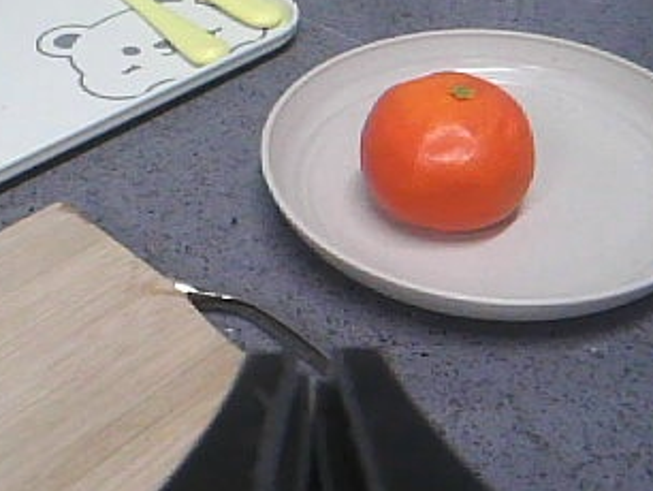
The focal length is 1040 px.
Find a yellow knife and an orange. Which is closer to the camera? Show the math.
Yellow knife: at (197, 45), depth ≈ 55.8 cm
Orange: at (449, 148), depth ≈ 41.1 cm
Depths: 41.1 < 55.8
Closer to the camera: orange
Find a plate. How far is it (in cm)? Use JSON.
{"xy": [630, 201], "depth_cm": 45.5}
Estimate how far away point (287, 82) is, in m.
0.547
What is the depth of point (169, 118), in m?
0.520
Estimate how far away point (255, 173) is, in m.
0.484
